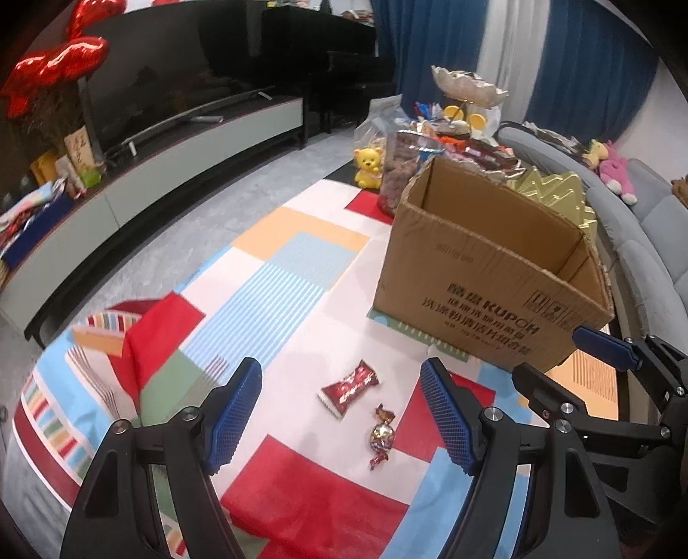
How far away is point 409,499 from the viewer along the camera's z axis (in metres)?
0.183

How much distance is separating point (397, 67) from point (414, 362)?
2.732 meters

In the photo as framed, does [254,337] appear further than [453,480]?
Yes

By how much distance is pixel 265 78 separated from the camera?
129.8 centimetres

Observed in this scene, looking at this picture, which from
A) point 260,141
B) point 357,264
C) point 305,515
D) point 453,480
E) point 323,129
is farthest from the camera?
point 323,129

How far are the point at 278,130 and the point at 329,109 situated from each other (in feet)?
2.183

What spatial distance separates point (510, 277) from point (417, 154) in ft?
0.826

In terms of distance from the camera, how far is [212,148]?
40.33 inches

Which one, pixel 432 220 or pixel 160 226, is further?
pixel 160 226

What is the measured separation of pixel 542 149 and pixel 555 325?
185.7 centimetres

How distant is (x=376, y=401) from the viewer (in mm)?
247

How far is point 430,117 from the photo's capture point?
75.8 centimetres

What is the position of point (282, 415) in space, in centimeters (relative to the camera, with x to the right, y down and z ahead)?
(-5.6, 11.9, 23.2)

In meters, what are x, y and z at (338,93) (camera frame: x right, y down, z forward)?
(-0.022, -1.521, 1.603)

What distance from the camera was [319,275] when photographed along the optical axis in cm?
34.9

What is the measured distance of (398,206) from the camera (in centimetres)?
20.3

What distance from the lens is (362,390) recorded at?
0.795 ft

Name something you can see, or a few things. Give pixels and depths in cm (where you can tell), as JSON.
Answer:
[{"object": "grey sofa", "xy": [645, 241]}, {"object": "twisted foil candy", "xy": [380, 436], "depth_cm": 20.9}, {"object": "red wrapped snack", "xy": [349, 387], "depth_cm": 23.7}, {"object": "open cardboard box", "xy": [494, 275], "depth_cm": 19.4}, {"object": "yellow bear toy", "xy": [367, 168], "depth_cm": 47.8}, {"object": "low TV console", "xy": [150, 172], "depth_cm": 79.3}]
